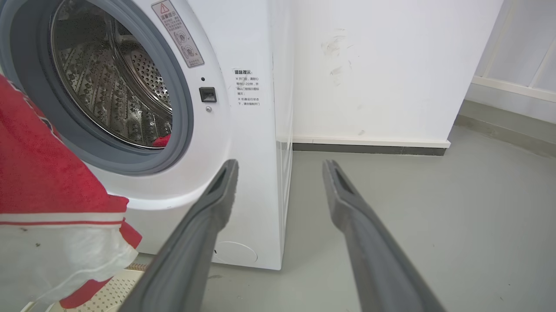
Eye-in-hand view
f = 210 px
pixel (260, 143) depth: 323 millimetres.
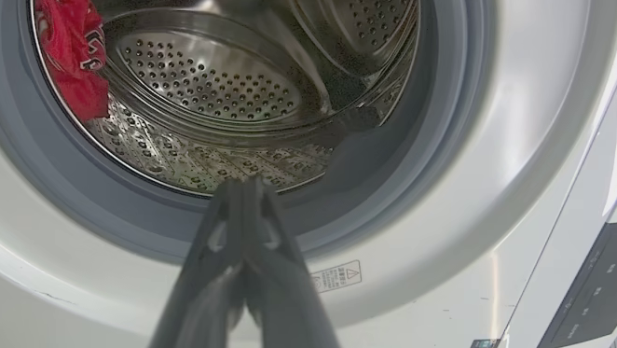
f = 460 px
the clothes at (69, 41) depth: 386 millimetres.
